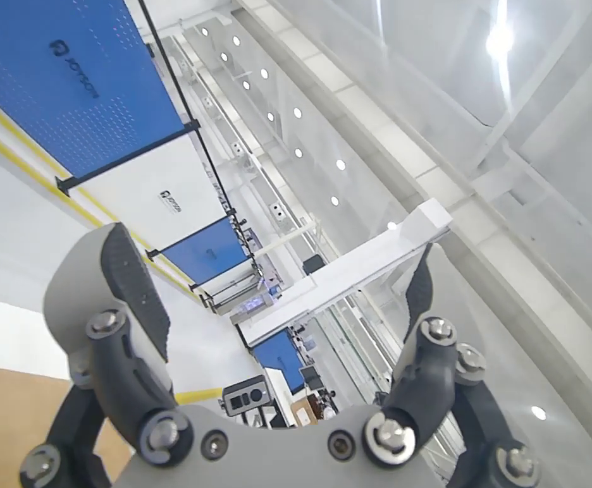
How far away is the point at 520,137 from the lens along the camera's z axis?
19.515ft

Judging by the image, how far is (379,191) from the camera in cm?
825.0

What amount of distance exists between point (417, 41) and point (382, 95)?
1.528 meters

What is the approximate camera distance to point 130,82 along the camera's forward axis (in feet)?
6.025

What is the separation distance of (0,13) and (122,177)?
130.0cm

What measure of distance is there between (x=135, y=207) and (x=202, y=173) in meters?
0.711

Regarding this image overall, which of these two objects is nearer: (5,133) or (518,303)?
(5,133)

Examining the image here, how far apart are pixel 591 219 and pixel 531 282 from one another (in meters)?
1.565

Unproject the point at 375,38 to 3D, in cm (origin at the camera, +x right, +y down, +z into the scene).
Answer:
(199.1, -515.6, 735.7)

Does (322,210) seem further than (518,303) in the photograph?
Yes

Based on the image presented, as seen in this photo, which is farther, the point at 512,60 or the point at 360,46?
the point at 360,46

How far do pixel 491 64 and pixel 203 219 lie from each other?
20.585 ft

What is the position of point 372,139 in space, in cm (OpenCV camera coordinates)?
(195.2, -265.7, 767.1)

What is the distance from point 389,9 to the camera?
6767 millimetres

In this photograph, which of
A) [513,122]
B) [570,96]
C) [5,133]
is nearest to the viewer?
[5,133]

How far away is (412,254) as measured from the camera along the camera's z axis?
23.681 ft

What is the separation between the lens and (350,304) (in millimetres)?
8611

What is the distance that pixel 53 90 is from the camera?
164.5 cm

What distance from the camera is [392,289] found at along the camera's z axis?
8695mm

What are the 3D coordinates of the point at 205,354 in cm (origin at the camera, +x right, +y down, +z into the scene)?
(-114.2, 139.8, 378.3)

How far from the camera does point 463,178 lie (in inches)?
275.05

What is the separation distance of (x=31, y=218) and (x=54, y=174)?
0.658 meters

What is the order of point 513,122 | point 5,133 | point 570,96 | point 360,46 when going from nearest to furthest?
1. point 5,133
2. point 570,96
3. point 513,122
4. point 360,46
